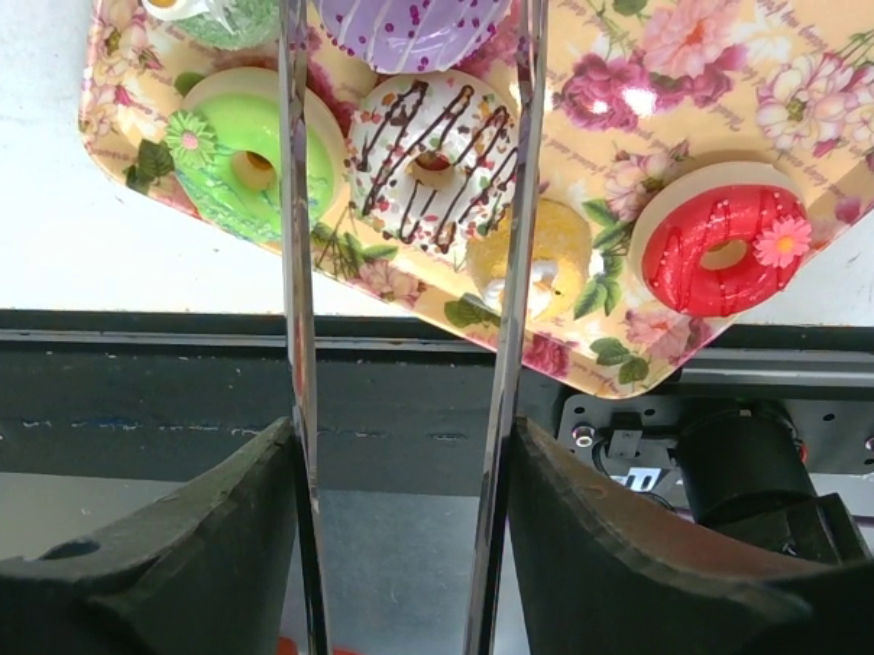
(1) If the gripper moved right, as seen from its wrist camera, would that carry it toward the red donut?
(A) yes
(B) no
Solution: A
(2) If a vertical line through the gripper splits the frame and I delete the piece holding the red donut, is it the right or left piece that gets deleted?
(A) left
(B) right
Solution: B
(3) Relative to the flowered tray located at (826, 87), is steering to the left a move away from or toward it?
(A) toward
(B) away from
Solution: B
